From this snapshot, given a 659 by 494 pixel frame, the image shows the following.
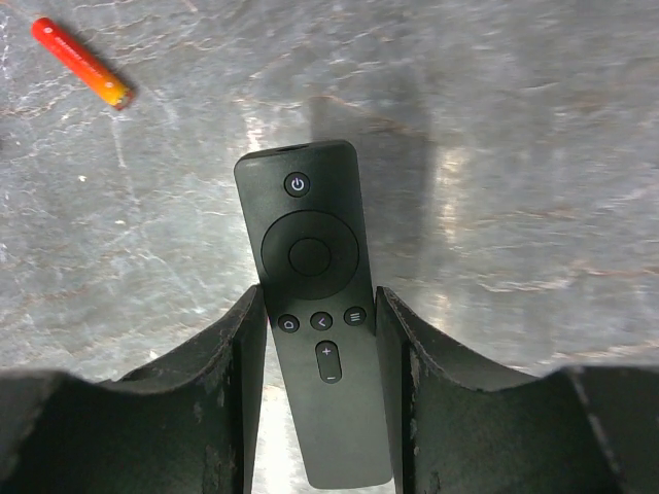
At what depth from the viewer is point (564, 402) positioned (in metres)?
0.039

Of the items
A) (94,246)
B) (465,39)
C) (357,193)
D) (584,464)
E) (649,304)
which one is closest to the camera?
(584,464)

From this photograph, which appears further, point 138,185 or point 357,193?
point 138,185

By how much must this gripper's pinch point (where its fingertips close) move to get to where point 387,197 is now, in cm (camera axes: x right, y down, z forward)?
(2.7, -3.9, 2.0)

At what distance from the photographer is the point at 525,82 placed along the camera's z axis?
0.488ft

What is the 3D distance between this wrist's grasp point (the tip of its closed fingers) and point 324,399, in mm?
43

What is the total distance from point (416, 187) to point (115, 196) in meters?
0.138

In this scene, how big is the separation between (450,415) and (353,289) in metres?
0.077

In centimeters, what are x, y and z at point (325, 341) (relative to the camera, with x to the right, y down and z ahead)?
(-0.1, 3.4, 14.7)

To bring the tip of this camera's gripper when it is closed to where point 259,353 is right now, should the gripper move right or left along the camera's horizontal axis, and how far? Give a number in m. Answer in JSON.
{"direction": "left", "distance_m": 0.019}

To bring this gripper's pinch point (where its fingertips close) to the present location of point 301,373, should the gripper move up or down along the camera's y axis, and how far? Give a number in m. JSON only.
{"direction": "down", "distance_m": 0.029}

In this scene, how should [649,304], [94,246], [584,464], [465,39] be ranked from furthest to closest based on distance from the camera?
[94,246]
[649,304]
[465,39]
[584,464]

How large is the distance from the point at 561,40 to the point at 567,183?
0.172ft

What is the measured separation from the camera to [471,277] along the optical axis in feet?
0.575

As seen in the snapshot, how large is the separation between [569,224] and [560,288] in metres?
0.028

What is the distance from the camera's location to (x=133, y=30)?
0.536 feet

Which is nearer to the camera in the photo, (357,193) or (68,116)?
(357,193)

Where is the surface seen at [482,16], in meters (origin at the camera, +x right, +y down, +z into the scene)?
(0.056, -0.084, 0.144)

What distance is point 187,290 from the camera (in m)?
0.199

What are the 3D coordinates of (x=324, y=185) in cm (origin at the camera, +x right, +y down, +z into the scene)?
(-0.1, -1.9, 12.5)

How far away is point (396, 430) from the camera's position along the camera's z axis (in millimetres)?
109

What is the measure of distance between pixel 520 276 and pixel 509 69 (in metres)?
0.084

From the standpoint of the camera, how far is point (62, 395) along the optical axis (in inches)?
1.46

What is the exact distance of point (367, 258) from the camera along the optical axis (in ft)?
0.438

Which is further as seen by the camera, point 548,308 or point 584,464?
point 548,308

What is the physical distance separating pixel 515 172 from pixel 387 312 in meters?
0.084

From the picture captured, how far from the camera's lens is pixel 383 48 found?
152 mm
